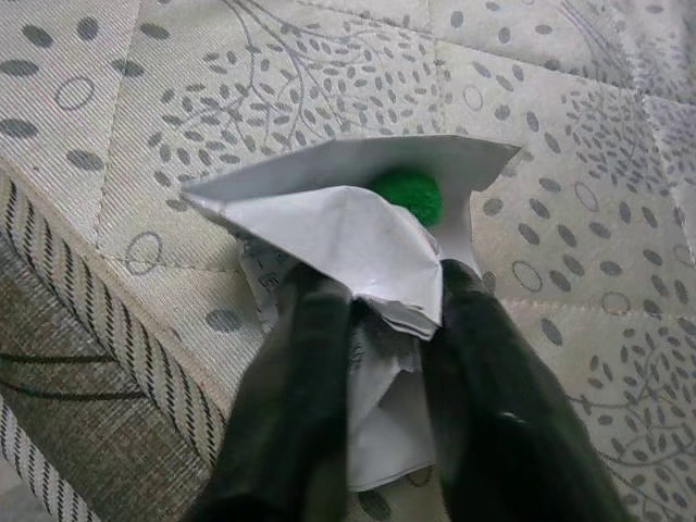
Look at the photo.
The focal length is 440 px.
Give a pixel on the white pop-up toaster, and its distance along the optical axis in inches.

I can't answer that: there isn't a white pop-up toaster in the photo.

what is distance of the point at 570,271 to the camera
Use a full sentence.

The estimated depth of the point at 570,271 from the camera is 5.3 in.

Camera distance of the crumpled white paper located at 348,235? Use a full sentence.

The z-distance from the camera to the crumpled white paper located at 348,235 is 3.5 in.

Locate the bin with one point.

This photo doesn't show any bin.

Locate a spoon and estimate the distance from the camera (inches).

This photo doesn't show any spoon.

